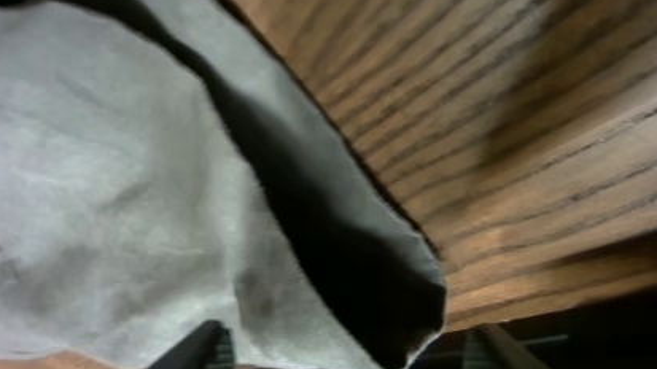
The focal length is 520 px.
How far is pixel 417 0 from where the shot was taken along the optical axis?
66 millimetres

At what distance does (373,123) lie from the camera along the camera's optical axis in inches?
3.48

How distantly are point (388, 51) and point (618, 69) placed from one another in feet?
0.101

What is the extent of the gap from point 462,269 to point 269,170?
0.170 ft

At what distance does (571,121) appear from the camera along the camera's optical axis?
0.075 meters

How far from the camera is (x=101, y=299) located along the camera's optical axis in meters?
0.143

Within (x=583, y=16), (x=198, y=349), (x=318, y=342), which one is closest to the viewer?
(x=583, y=16)

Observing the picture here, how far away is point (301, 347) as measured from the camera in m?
0.114

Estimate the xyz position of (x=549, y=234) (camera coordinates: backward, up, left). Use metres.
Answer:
(-0.100, -0.010, -0.044)

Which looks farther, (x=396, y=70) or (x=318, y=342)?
(x=318, y=342)

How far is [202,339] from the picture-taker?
0.085 metres

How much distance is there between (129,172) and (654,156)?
0.321 ft

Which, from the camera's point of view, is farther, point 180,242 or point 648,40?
point 180,242

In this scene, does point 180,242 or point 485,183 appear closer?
point 485,183

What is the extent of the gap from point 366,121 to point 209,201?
3.8 centimetres

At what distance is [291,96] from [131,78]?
29mm

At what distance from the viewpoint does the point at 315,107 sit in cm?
8.9

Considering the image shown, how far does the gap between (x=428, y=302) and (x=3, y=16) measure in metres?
0.100

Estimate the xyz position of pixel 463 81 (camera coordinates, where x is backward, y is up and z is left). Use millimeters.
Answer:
(-75, 15, -20)

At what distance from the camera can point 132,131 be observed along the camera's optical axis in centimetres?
10.1

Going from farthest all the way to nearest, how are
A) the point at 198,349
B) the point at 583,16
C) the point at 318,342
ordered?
1. the point at 318,342
2. the point at 198,349
3. the point at 583,16

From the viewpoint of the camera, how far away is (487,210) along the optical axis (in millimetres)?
100

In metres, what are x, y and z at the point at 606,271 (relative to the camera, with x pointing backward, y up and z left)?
(-0.106, -0.018, -0.058)
